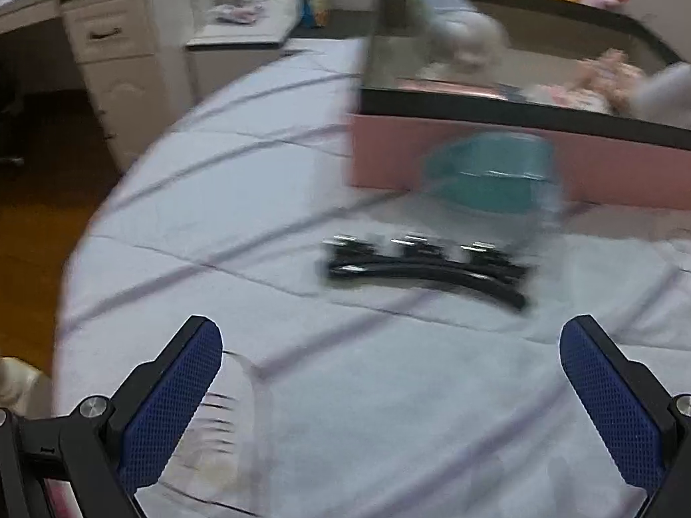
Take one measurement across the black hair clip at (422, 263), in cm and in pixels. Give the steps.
True size ≈ 8.5 cm
Endpoints: (329, 248), (522, 280)
Size in the image = √((522 - 329)² + (280 - 248)²) = 196 px
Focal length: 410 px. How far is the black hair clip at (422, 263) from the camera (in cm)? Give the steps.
Depth = focal length × true size / size in the image = 410 × 8.5 / 196 = 17.8 cm
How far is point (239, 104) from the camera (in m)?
0.262
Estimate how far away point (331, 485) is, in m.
0.107
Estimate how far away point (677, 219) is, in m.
0.209
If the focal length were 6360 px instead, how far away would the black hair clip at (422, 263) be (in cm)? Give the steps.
Depth = focal length × true size / size in the image = 6360 × 8.5 / 196 = 275.8 cm
